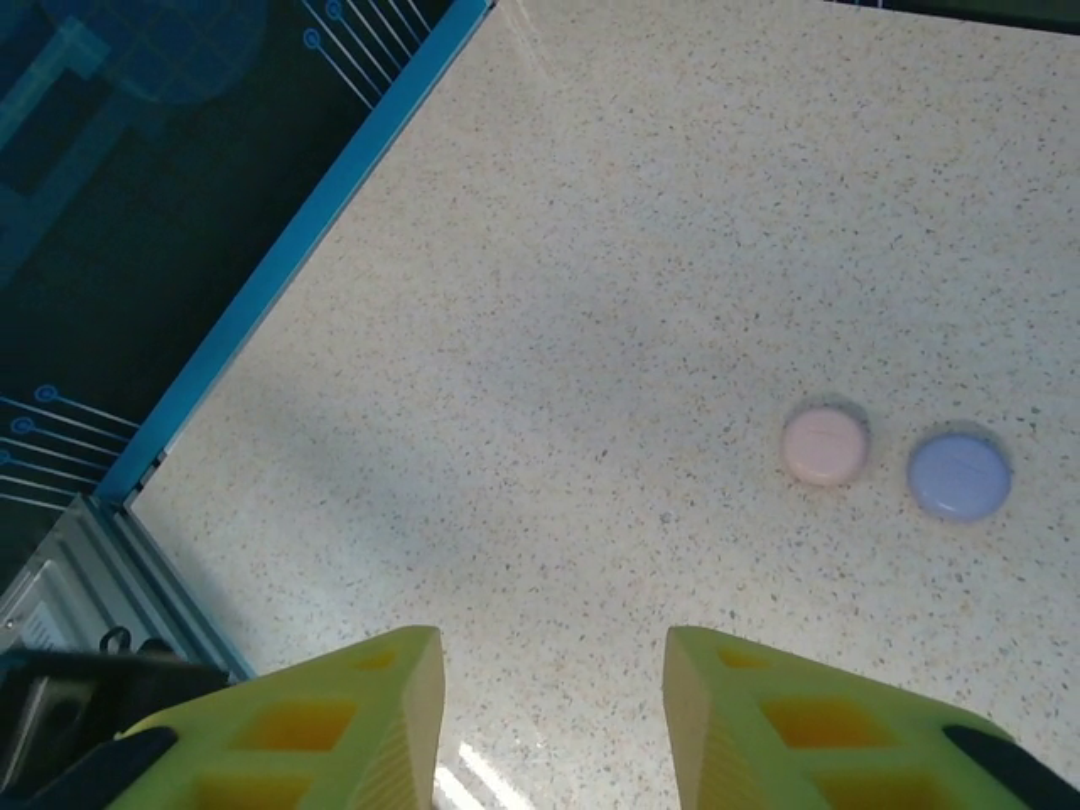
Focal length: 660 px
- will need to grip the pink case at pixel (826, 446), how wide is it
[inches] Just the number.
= 1.9
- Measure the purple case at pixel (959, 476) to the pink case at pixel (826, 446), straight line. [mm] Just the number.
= 70
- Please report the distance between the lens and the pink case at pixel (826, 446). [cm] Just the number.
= 39.1
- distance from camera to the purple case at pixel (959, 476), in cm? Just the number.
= 35.7
